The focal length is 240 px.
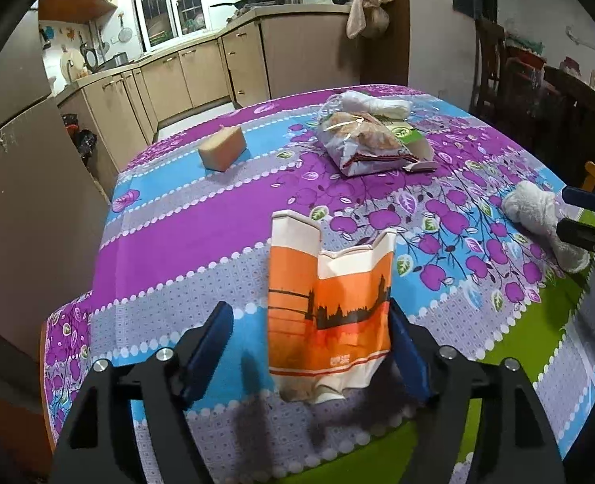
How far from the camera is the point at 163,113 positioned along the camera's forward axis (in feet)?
6.692

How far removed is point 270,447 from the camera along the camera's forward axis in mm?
87

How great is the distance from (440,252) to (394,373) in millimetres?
91

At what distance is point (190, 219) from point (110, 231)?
0.359ft

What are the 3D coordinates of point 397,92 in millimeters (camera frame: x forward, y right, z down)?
(396, 199, -305)

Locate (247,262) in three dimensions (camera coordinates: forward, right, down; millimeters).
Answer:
(162, -34, 13)

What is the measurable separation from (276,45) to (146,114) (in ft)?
4.970

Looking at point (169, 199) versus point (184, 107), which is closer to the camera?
point (169, 199)

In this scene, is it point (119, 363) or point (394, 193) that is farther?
point (394, 193)

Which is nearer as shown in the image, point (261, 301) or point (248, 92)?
point (261, 301)

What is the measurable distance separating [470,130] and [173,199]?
42.0 cm

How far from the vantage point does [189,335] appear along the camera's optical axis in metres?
0.082

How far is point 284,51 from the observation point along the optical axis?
0.874 m

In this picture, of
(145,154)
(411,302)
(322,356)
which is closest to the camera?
(322,356)

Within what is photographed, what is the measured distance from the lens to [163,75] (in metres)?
1.743

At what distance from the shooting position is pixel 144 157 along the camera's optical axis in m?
0.316

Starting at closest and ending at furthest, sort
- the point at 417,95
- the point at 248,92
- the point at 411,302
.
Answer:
the point at 411,302 < the point at 417,95 < the point at 248,92

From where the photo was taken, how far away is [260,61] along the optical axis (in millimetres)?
919

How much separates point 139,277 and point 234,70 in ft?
6.309

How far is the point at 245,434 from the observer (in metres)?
0.092

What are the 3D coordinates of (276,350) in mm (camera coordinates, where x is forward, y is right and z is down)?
(94, -9, 45)

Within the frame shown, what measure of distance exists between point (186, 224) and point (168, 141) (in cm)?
24.2

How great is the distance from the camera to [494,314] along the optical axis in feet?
0.371
